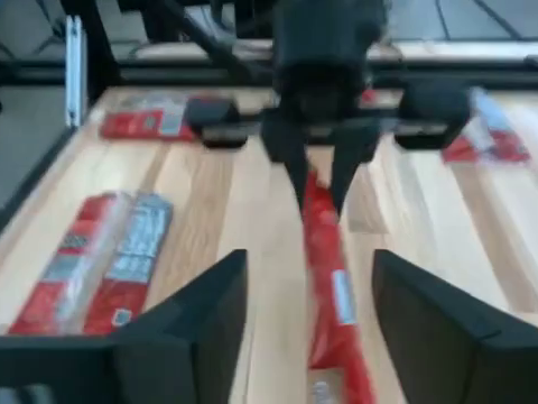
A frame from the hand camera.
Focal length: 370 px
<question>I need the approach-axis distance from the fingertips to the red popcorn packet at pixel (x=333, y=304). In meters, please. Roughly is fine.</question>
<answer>0.04</answer>
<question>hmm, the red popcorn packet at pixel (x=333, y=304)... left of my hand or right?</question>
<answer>right</answer>
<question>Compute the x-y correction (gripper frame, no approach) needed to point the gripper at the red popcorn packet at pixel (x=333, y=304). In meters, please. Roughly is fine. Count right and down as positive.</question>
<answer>[0.01, 0.04]</answer>
